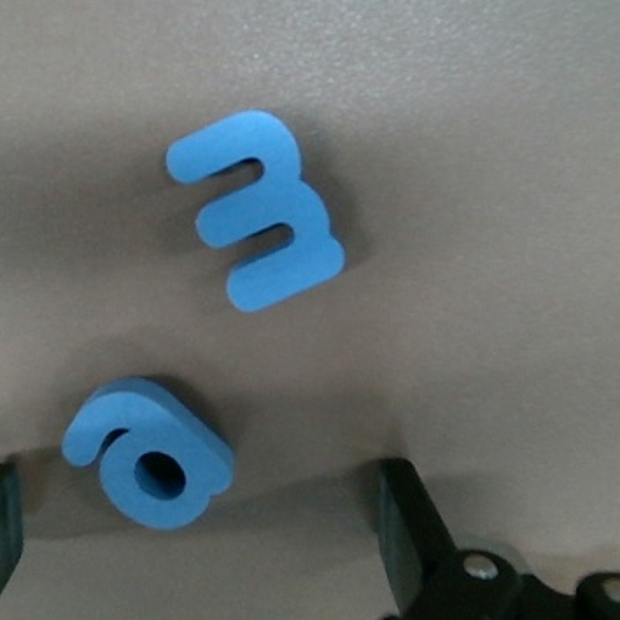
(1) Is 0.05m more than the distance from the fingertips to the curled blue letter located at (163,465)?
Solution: Yes.
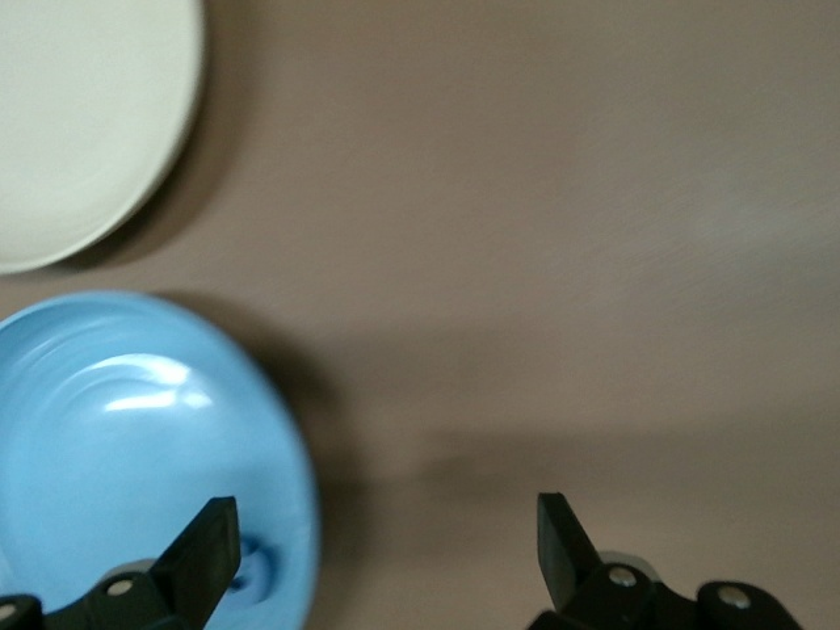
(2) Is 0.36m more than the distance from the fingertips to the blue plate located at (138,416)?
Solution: Yes.
